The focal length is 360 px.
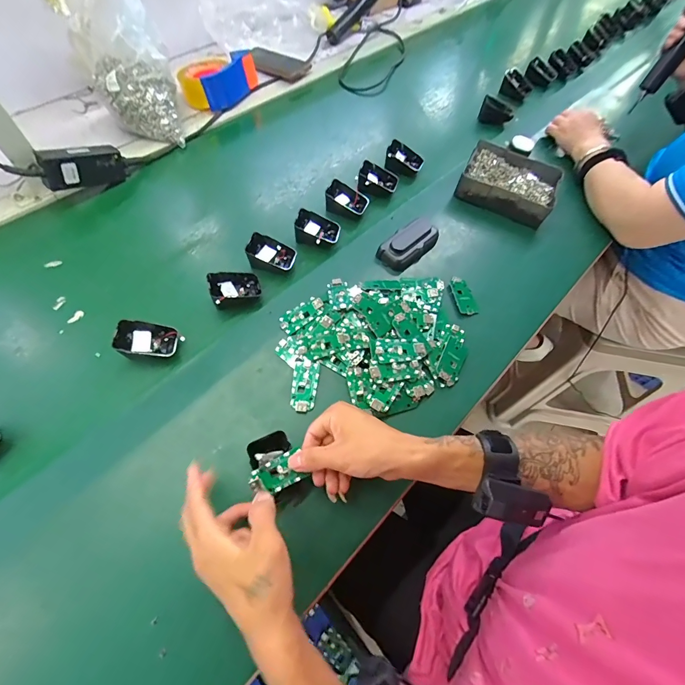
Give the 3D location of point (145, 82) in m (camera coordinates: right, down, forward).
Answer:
(-0.344, -0.454, 0.630)

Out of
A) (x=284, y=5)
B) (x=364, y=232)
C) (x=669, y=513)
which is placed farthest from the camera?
(x=284, y=5)

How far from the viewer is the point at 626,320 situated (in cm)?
75.1

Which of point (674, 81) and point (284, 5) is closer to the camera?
point (674, 81)

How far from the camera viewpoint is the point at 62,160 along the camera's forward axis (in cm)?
54.1

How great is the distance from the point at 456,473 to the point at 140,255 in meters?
0.732

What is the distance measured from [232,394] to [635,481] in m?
0.417

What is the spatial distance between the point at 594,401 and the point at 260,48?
153.1cm

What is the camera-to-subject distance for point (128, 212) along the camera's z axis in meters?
0.710

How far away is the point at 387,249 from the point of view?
542 mm

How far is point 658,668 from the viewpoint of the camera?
7.30 inches

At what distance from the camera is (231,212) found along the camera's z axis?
74.5 cm

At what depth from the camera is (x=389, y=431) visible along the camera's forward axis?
0.361 m

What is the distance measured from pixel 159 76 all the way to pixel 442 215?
0.563 m

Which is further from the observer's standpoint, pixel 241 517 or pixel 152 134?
pixel 152 134

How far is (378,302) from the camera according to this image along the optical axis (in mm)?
494

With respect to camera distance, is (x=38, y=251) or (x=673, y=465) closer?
(x=673, y=465)

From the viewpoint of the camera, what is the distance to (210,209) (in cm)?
75.5

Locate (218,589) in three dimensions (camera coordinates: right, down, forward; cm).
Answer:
(-10.2, 20.3, 29.7)

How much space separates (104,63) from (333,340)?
2.106 feet

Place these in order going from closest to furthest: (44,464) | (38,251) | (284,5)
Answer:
(44,464)
(38,251)
(284,5)

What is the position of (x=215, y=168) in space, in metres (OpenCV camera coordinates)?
(-0.252, -0.347, 0.717)

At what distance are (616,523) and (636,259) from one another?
59.9 centimetres
